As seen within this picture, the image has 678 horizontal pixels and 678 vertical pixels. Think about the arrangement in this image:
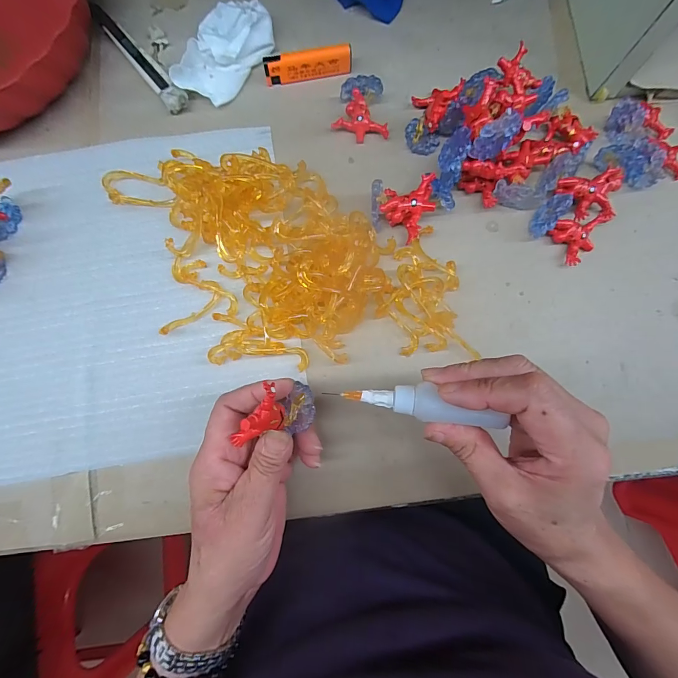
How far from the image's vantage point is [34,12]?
36.3cm

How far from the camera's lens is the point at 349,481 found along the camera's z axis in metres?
0.29

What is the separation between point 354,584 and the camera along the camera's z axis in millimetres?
284

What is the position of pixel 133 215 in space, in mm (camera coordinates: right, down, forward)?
(-174, -105, 307)

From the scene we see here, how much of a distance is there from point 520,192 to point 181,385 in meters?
0.31

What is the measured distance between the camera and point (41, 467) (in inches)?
10.92

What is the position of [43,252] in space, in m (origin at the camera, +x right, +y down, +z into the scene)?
(-0.254, -0.074, 0.311)

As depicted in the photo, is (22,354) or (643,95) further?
(643,95)

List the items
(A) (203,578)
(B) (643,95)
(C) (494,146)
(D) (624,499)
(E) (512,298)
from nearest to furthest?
(A) (203,578) < (C) (494,146) < (E) (512,298) < (B) (643,95) < (D) (624,499)

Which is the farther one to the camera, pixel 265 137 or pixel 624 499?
pixel 624 499

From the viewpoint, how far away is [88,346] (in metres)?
0.29

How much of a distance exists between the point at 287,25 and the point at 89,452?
1.407 ft

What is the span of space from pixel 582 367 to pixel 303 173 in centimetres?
28.3

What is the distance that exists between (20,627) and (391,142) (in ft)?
2.30

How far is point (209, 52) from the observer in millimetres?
327

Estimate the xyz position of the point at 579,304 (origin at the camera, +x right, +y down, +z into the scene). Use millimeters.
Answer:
(200, -29, 301)

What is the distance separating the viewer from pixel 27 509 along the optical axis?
275mm

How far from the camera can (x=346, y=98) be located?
0.33 metres

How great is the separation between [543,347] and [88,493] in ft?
1.23

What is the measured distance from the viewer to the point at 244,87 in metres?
0.34

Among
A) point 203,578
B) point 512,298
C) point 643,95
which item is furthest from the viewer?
point 643,95

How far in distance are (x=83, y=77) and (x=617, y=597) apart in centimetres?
57.8
